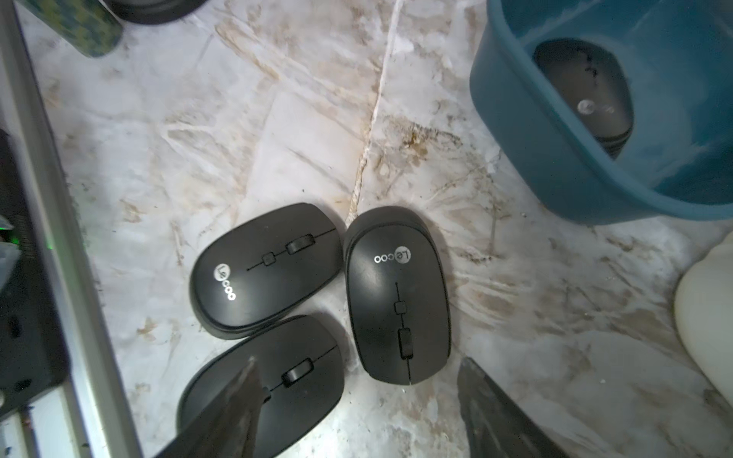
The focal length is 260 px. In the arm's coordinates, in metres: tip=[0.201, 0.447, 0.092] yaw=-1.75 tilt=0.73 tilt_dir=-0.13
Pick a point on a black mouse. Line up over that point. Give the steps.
Black mouse: pixel (395, 282)
Going straight down, the gripper lands at: (366, 350)
Gap right in the image ≈ 0.016 m
Gap up in the image ≈ 0.034 m
Image right, in the arm's axes = (cos(yaw), sin(yaw)) = (cos(-1.75), sin(-1.75)) = (-0.178, -0.984)
Image up, in the arm's axes = (-sin(yaw), cos(yaw)) = (0.984, -0.178)
Move = gap right · image right + gap up · image up = 0.016 · (-0.178, -0.984) + 0.034 · (0.984, -0.178) = (0.031, -0.022) m
Target = tip + move = (0.201, 0.447) + (0.031, -0.022) = (0.232, 0.425) m
Length of the move = √(0.031² + (-0.022)²) = 0.038 m
Lined up before the move (within 0.02 m)? 0.038 ≥ 0.02, so no
